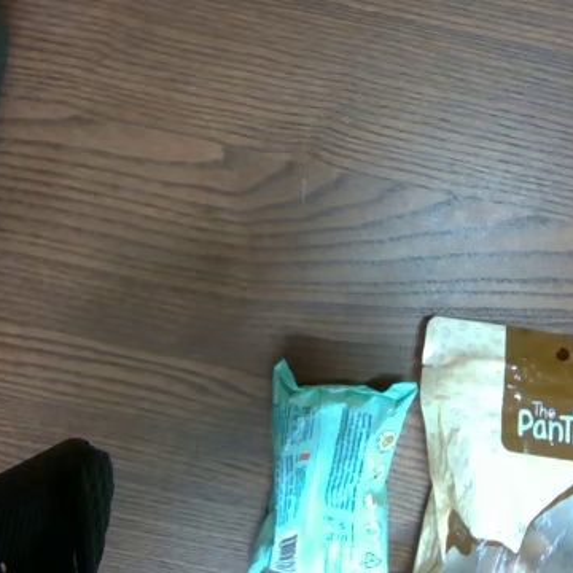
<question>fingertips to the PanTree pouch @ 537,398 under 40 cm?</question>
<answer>Yes</answer>
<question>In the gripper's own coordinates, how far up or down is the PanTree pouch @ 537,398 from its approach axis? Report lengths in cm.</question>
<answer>Down by 10.1 cm.</answer>
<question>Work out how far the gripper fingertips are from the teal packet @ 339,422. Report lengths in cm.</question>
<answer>Roughly 17.5 cm.</answer>
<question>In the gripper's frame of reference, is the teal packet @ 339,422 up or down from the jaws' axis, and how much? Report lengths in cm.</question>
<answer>Down by 10.8 cm.</answer>
